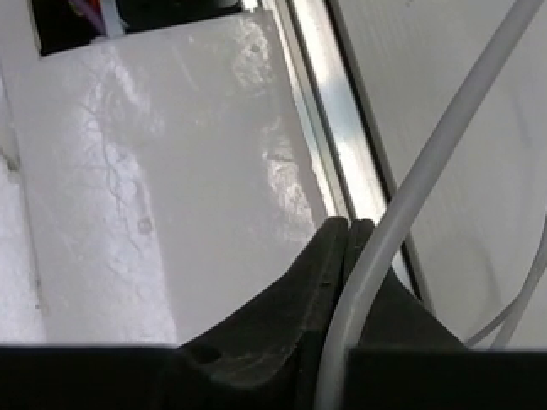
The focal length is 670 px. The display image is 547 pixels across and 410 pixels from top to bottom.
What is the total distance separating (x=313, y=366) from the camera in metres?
0.073

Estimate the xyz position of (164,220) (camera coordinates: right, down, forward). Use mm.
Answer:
(-56, 7, 362)

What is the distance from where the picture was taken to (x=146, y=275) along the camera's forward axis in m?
0.356

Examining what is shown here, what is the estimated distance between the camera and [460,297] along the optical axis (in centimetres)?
36.1

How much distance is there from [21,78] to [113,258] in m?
0.112

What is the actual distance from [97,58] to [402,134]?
176 millimetres

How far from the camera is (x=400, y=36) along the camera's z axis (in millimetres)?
390

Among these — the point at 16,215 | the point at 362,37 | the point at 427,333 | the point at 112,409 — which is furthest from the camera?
the point at 362,37

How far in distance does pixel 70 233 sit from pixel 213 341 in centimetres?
29.2

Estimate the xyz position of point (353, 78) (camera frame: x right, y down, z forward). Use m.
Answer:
(0.048, -0.075, 0.389)

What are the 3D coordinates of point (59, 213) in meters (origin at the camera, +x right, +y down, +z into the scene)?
(-0.108, 0.003, 0.362)

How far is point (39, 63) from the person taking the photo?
37.7cm

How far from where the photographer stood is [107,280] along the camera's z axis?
35.5cm

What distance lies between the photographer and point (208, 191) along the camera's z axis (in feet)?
1.198

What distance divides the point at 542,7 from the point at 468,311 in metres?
0.199

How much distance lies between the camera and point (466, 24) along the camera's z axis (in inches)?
15.44

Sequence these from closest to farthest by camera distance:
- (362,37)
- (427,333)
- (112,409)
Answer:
(112,409) < (427,333) < (362,37)

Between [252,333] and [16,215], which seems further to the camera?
[16,215]

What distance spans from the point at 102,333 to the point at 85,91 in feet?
0.421

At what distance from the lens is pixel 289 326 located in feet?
0.288

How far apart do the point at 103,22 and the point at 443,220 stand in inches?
8.70

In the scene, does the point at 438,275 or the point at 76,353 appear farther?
the point at 438,275
